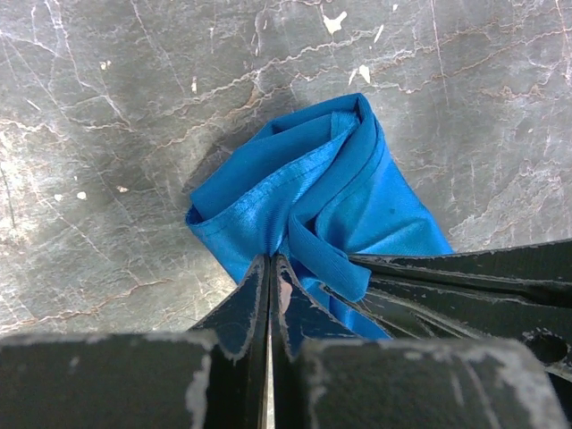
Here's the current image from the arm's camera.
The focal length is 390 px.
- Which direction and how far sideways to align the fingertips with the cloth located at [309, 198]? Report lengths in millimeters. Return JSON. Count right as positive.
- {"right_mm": 15}
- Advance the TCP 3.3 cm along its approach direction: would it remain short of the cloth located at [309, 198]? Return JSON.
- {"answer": false}
